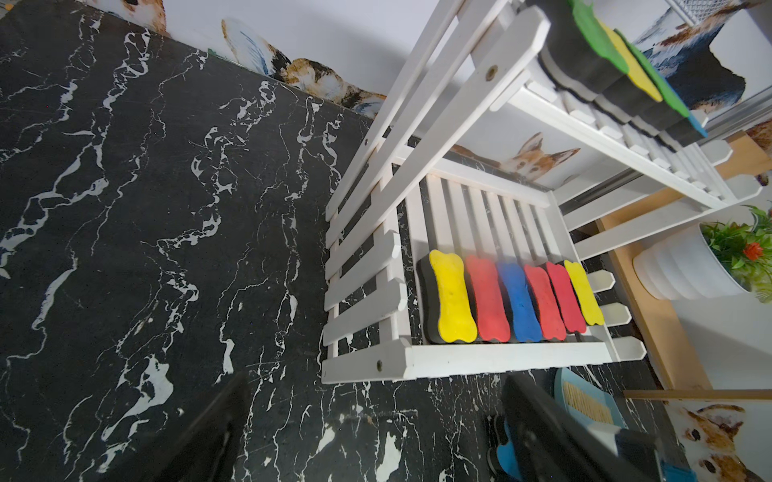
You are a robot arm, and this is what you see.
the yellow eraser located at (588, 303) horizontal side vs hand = right
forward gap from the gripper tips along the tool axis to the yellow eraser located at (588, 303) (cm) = 16.8
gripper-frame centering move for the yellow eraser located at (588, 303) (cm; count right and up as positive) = 23.0, -10.7
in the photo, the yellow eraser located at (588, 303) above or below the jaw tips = above
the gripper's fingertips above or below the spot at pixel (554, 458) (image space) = above
